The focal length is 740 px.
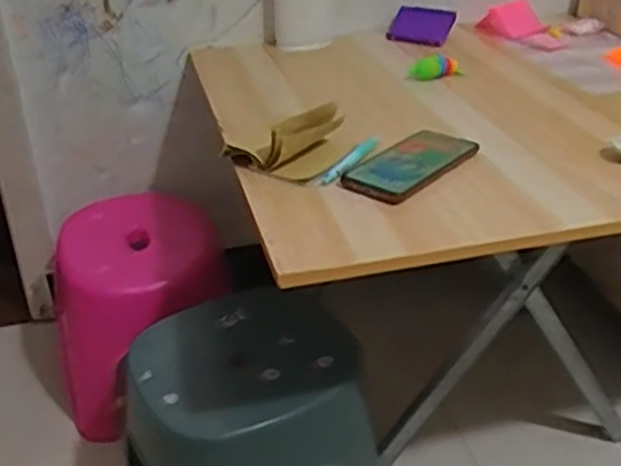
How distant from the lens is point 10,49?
1.109 m

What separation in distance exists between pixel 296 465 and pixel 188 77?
0.672 m

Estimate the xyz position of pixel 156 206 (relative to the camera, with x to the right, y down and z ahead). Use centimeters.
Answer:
(-26.1, -4.6, 124.9)

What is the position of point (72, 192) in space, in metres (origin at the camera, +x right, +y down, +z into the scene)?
(-0.415, -0.071, 1.284)

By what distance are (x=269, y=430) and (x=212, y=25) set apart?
67.6 centimetres

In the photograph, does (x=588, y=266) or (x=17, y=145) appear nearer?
(x=17, y=145)

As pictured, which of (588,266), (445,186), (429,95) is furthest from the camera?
(588,266)

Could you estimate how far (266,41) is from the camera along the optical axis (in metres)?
1.209

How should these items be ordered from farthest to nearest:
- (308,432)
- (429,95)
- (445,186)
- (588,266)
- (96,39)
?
1. (588,266)
2. (96,39)
3. (429,95)
4. (308,432)
5. (445,186)

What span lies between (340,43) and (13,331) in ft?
2.662

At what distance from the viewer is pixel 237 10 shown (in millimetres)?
1200

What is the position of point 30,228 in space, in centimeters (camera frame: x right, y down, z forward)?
(-49.4, -0.7, 129.6)

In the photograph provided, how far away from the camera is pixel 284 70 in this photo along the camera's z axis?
1.190 meters

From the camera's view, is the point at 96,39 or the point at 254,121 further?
the point at 96,39

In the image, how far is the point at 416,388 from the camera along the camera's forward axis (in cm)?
98.6

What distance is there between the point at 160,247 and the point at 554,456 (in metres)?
0.680

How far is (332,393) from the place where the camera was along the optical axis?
869mm

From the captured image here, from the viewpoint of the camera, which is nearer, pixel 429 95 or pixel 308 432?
pixel 308 432

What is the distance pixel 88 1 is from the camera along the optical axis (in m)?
1.122

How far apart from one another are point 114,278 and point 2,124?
1.126ft

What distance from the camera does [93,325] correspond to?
113.9cm

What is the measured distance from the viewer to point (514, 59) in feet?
3.763

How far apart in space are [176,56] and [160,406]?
61.7 cm
